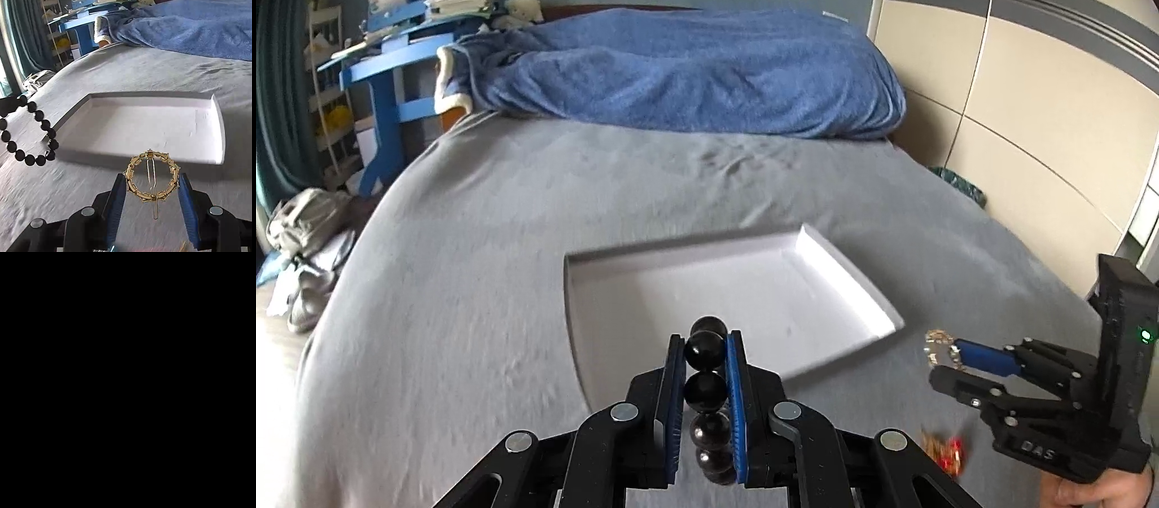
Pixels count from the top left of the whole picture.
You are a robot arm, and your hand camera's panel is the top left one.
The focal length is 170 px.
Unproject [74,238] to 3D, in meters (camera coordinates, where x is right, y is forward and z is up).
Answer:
(-0.024, 0.061, -0.047)

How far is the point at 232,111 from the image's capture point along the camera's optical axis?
32.0 cm

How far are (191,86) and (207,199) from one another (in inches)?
16.10

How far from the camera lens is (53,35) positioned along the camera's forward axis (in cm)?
188.0

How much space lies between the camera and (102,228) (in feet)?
0.23

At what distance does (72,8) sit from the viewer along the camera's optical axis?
5.314 feet

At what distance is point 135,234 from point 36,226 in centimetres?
13.7

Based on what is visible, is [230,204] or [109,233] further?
[230,204]

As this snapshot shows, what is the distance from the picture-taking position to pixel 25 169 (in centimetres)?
29.4

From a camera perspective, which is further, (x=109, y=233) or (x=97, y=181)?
(x=97, y=181)

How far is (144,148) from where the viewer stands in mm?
278

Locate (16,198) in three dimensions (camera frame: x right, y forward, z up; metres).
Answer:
(-0.195, 0.238, -0.119)

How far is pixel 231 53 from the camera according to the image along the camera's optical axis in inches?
26.20

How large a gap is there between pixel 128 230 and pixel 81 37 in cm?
202.7

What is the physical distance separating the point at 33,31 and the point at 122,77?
6.035 ft

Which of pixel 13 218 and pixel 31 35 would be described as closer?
pixel 13 218

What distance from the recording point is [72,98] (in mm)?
510
